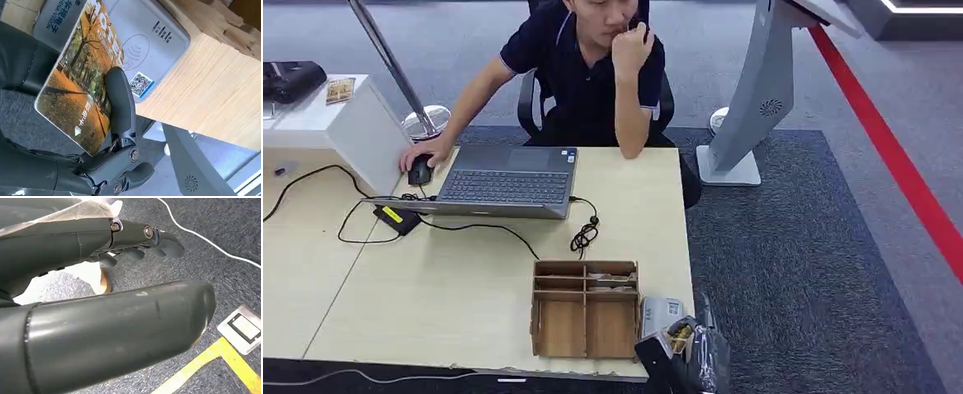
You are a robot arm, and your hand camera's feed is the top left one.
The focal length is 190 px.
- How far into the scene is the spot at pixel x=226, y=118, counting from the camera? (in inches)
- 14.1 in.
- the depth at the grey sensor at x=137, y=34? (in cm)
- 15.8 cm.
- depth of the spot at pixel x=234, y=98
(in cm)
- 32.9 cm.
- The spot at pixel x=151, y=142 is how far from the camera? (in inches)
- 67.7 in.
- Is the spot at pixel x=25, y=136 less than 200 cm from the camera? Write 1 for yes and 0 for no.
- 1
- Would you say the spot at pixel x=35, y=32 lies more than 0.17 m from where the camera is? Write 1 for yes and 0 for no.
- 0
